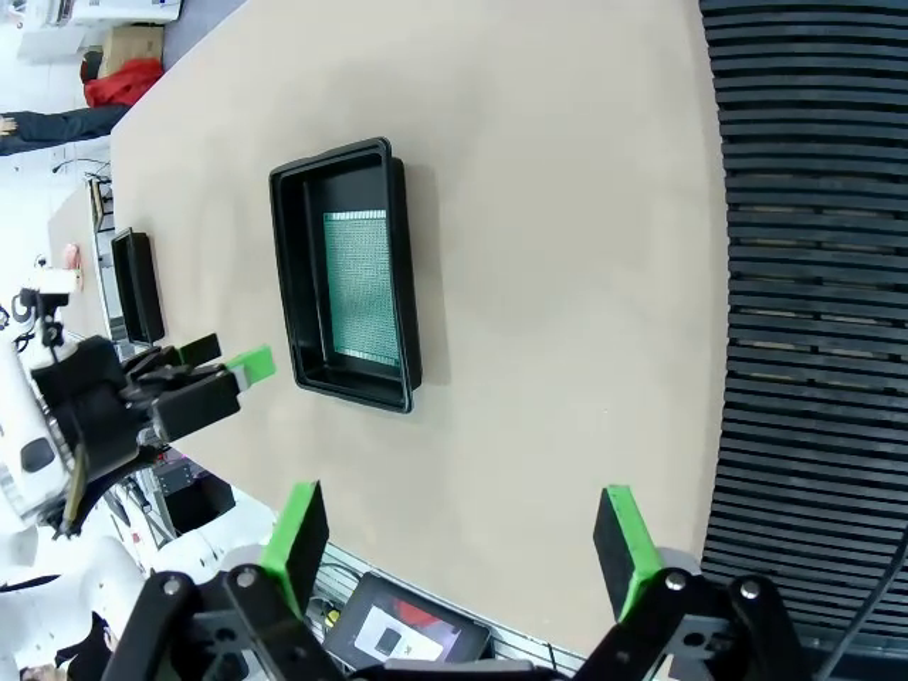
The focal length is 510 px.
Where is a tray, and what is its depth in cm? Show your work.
Pixel: (291, 271)
Endpoints: (334, 149), (357, 403)
Apparent size = √((357 - 334)² + (403 - 149)²) = 255 px
True size ≈ 19.2 cm
Depth = focal length × true size / apparent size = 510 × 19.2 / 255 = 38.4 cm
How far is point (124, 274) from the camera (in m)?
0.727
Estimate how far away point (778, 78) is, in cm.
16.9
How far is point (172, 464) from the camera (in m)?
1.818
